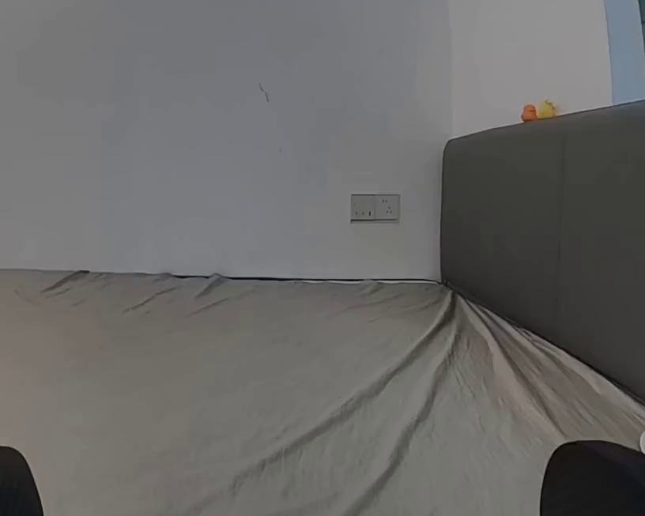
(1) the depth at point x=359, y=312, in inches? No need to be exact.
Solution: 47 in
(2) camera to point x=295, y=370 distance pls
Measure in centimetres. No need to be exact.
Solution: 81 cm
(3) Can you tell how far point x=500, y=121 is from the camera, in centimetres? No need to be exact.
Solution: 121 cm
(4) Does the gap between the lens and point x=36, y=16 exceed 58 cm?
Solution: Yes
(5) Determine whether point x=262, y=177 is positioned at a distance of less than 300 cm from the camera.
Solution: Yes
